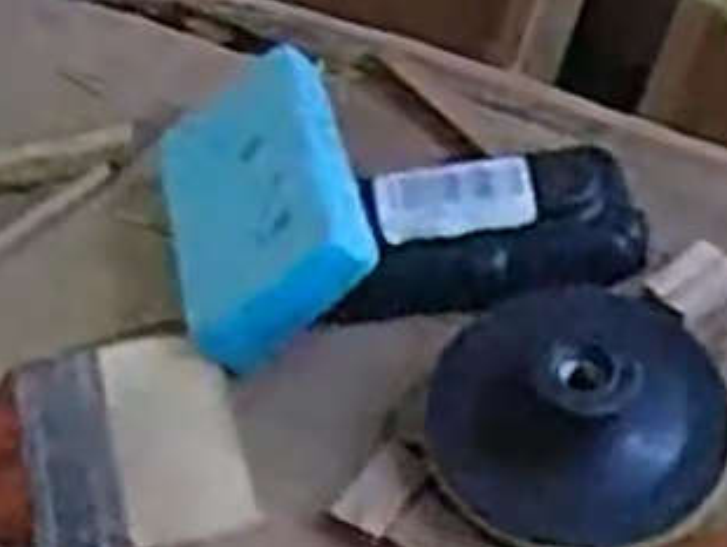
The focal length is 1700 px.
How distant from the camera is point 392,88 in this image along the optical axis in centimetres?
62.8

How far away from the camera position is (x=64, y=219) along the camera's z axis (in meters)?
0.579

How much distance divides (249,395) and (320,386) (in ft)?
0.071

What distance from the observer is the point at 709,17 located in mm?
722

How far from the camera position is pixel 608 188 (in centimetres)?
55.6

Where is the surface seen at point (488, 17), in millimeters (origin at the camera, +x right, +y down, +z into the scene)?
(55, -111, 736)

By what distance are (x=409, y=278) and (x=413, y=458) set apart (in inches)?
2.41

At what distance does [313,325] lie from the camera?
52.4 centimetres

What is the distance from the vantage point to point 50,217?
22.81 inches

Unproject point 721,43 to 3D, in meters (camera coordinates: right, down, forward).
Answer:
(0.152, -0.098, 0.715)

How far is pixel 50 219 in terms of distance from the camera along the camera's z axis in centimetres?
57.9

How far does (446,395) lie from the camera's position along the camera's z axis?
1.657ft

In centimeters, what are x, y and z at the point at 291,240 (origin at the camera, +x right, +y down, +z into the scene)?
(-2.2, -1.0, 51.7)

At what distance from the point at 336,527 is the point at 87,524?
7.1cm

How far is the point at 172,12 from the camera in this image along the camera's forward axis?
2.255 feet
